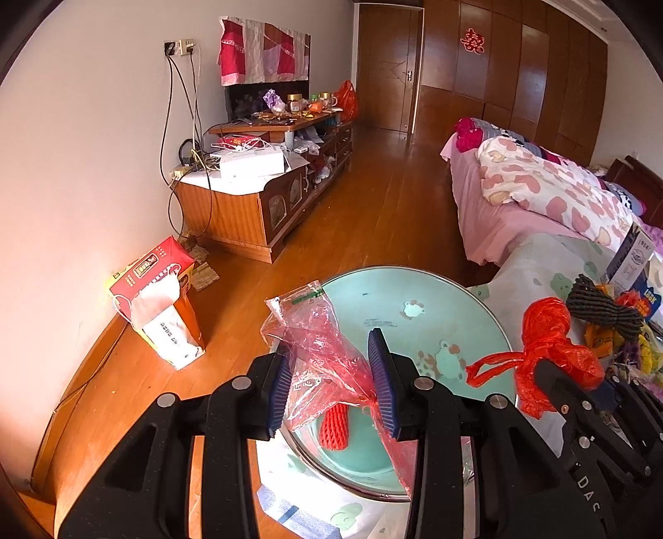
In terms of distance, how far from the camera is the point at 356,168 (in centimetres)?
204.7

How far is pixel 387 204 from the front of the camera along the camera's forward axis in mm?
1618

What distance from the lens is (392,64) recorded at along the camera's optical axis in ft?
8.748

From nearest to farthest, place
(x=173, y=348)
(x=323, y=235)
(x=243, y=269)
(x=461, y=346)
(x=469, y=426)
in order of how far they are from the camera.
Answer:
(x=469, y=426) < (x=461, y=346) < (x=173, y=348) < (x=243, y=269) < (x=323, y=235)

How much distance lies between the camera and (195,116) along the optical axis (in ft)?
3.005

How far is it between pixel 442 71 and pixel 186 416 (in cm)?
352.0

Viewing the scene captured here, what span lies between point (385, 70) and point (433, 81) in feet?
2.835

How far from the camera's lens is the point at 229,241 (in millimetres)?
1122

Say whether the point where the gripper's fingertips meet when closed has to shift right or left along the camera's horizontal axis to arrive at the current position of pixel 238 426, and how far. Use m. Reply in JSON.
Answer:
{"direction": "left", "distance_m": 0.025}

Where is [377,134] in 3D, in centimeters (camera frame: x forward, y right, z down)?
(310.2, 62.6, -188.5)

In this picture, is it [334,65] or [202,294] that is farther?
[334,65]

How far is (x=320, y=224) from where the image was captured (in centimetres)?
139.6

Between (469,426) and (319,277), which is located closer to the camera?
(469,426)

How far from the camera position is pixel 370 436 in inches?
12.64

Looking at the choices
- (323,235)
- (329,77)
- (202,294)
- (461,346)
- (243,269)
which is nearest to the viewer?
(461,346)

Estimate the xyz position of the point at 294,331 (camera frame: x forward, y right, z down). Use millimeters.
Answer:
(105, -16, 24)

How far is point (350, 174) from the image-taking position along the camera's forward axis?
6.357ft

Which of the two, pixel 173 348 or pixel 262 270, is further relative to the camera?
pixel 262 270

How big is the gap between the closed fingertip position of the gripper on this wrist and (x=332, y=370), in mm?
25

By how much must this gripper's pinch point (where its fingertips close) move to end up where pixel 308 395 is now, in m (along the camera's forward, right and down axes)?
(-0.019, -0.011, 0.024)

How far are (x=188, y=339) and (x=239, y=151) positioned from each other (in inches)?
28.37

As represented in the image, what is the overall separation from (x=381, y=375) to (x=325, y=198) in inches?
63.46

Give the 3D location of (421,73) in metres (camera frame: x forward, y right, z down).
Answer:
(2.290, 1.102, -2.449)

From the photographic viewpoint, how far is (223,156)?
33.26 inches

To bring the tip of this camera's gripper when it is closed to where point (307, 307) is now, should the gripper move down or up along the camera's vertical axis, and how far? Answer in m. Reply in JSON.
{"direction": "up", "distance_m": 0.020}

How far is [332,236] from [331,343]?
123.6cm

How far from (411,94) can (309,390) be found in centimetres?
396.9
